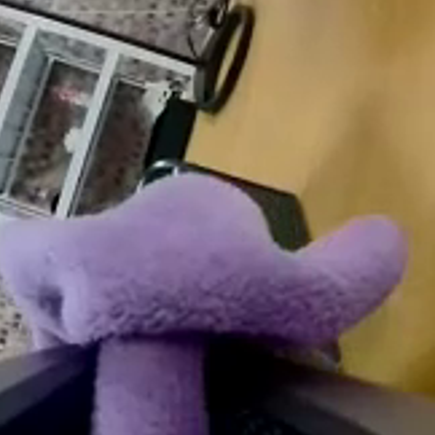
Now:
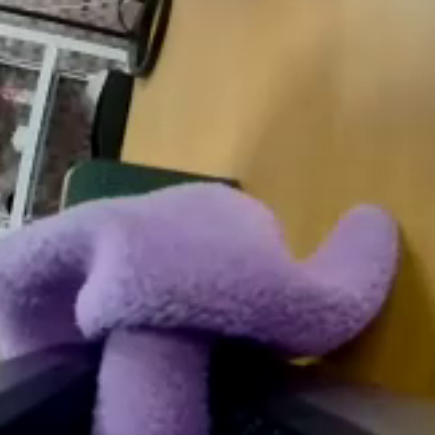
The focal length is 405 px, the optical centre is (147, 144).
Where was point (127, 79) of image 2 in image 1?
[191, 105]
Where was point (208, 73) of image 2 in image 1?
[295, 144]
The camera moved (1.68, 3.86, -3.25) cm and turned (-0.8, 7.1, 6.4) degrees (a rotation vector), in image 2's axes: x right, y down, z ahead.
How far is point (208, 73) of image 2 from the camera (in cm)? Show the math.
Same point in image 1: (295, 144)
Lens distortion: small
With the camera's turn undone = (295, 144) rotated by (0.8, -7.1, -6.4) degrees = (239, 125)
Disparity in y = 125 - 73 = 52 px
Pixels from centre = 125 - 144 = -19 px
Depth = (focal length · move down - pixels from centre · move ahead) / disparity = (405 · 3.86 - (-19) · (-3.25)) / 52 = (1563.3 - 61.75) / 52 = 1501.55 / 52 = 28.9 cm
